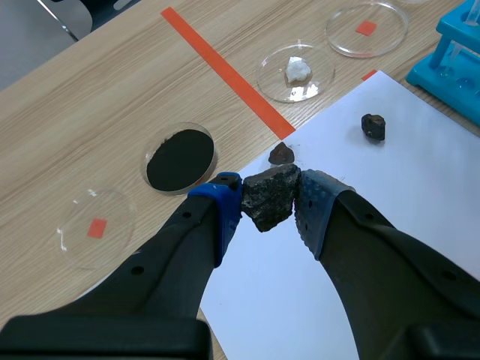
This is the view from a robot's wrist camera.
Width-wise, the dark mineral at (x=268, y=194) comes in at 1.1 in.
